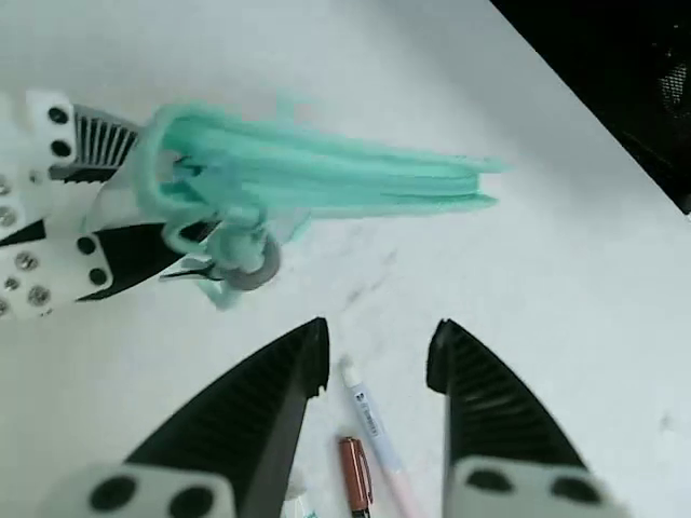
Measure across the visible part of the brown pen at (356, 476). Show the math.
Real size ~ 1.9 cm
Opposite edges: (343, 479), (369, 474)
Size in pixels = sqrt((369 - 343)**2 + (479 - 474)**2) = 26 px
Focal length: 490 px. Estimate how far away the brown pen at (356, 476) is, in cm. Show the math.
Depth = focal length * real size / size in pixels = 490 * 1.9 / 26 = 35.8 cm
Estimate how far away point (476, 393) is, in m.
0.101
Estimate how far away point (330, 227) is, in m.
0.372
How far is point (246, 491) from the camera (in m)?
0.077
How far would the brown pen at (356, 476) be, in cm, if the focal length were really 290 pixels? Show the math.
Depth = focal length * real size / size in pixels = 290 * 1.9 / 26 = 21.2 cm
